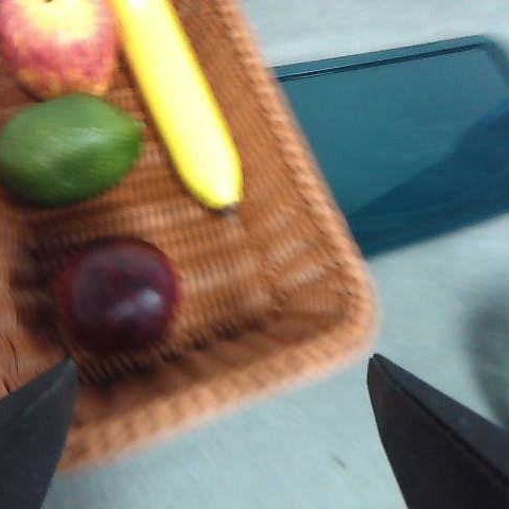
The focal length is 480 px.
Q1. Does aligning the hand with the wicker basket at pixel 301,309 involve moving right?
A. No B. Yes
A1. B

Q2. Does the TCP fall short of the plum at pixel 120,294 after 70 mm along its heading?
A. No B. Yes
A2. B

Q3. Can you confirm the jaws are lined up with the green fruit at pixel 66,148 to within 50 mm?
A. Yes B. No
A3. B

Q4. How far ahead of the fingertips, in the direction they point, is the green fruit at pixel 66,148?
A. 72 mm B. 149 mm
A4. B

